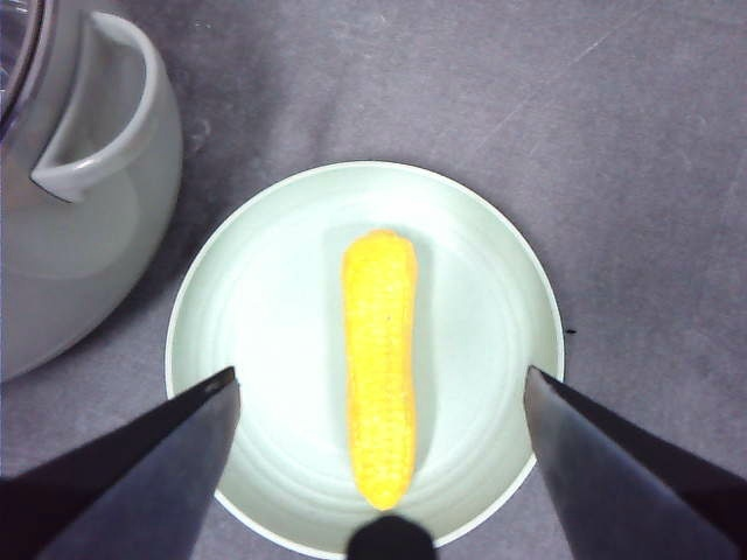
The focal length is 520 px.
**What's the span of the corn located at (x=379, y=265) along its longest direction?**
136 mm

